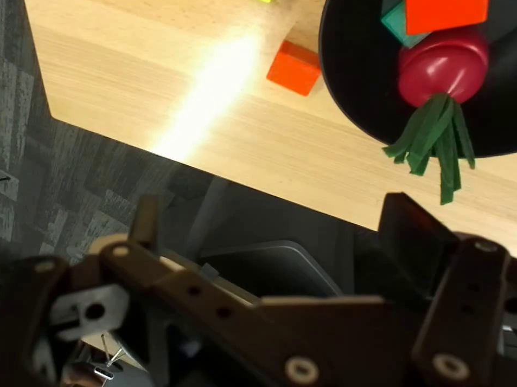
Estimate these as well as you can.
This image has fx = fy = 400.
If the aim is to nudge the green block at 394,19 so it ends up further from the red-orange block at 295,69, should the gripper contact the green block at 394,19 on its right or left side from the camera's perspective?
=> left
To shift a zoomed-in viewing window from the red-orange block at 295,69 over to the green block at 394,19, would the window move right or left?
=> right
